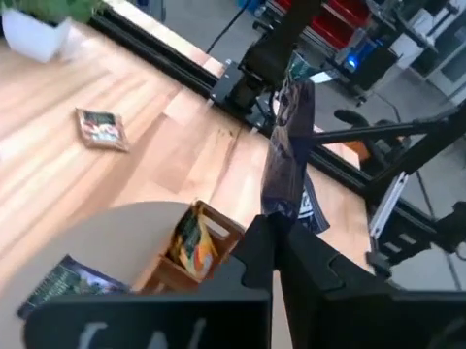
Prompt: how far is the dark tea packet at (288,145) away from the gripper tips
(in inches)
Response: 1.2 inches

